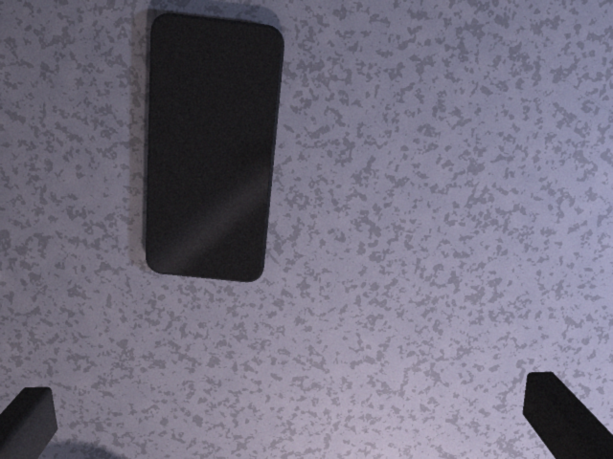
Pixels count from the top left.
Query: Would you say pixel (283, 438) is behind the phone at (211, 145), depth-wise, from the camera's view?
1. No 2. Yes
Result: 2.
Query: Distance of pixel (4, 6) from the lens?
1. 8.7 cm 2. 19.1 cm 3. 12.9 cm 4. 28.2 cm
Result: 4.
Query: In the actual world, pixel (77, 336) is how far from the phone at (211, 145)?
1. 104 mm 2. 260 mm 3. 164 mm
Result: 3.
